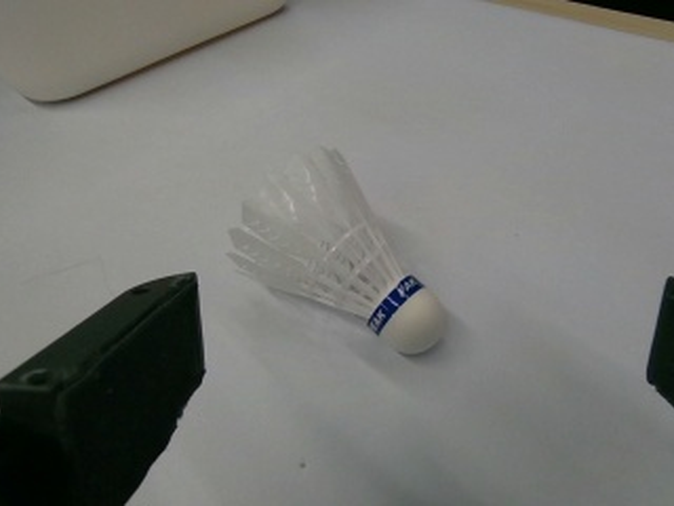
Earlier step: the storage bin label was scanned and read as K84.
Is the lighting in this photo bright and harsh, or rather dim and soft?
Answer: Rather dim and soft
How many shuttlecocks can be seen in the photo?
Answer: There is one shuttlecock.
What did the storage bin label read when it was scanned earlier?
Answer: K84
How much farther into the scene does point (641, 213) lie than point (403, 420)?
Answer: 47 mm
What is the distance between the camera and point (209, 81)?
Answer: 351 mm
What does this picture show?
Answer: A white feather shuttlecock with a blue band lies on a pale surface between two dark gripper fingers.
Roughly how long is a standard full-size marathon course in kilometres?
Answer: About 42 kilometres
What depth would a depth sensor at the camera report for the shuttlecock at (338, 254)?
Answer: 164 mm
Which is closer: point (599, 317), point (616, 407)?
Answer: Point (616, 407)
